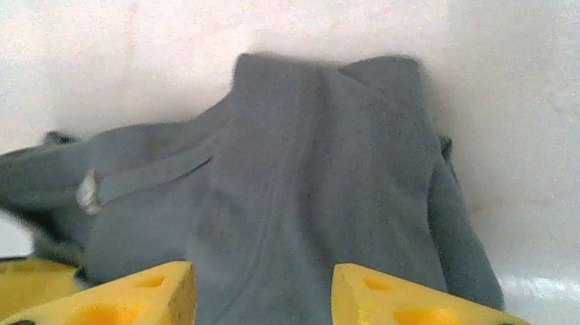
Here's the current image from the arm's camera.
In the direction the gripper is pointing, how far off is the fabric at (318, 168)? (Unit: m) 0.047 m
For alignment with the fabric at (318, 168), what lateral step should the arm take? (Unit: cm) right 1.9 cm
